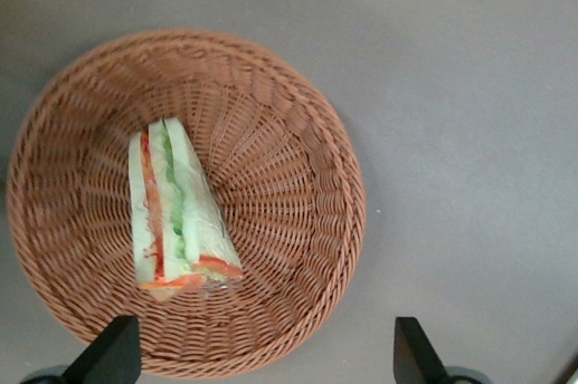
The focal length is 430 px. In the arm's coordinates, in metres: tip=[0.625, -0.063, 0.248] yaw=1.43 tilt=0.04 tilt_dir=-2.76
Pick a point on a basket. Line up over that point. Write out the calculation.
Basket: pixel (300, 191)
Spot straight below the gripper: (292, 209)
Error right in the picture ≈ 0.007 m
Error up in the picture ≈ 0.017 m
Picture right, in the arm's axes = (cos(yaw), sin(yaw)) = (cos(1.43), sin(1.43)) = (0.140, 0.990)
Picture up, in the arm's axes = (-sin(yaw), cos(yaw)) = (-0.990, 0.140)
Move = error right × picture right + error up × picture up = 0.007 × (0.140, 0.990) + 0.017 × (-0.990, 0.140) = (-0.016, 0.009) m
Goal = tip + move = (0.625, -0.063) + (-0.016, 0.009) = (0.609, -0.054) m
Distance to move = √((-0.016)² + 0.009²) = 0.018 m
Lined up before the move (within 0.02 m)? 0.018 < 0.02, so yes
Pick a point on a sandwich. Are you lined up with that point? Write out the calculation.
Sandwich: pixel (174, 211)
Spot straight below the gripper: (292, 209)
Error right in the picture ≈ -0.080 m
Error up in the picture ≈ 0.015 m
Picture right, in the arm's axes = (cos(yaw), sin(yaw)) = (cos(1.43), sin(1.43)) = (0.140, 0.990)
Picture up, in the arm's axes = (-sin(yaw), cos(yaw)) = (-0.990, 0.140)
Move = error right × picture right + error up × picture up = -0.080 × (0.140, 0.990) + 0.015 × (-0.990, 0.140) = (-0.026, -0.077) m
Goal = tip + move = (0.625, -0.063) + (-0.026, -0.077) = (0.599, -0.140) m
Distance to move = √((-0.026)² + (-0.077)²) = 0.081 m
Lined up (within 0.02 m)? 0.081 ≥ 0.02, so no
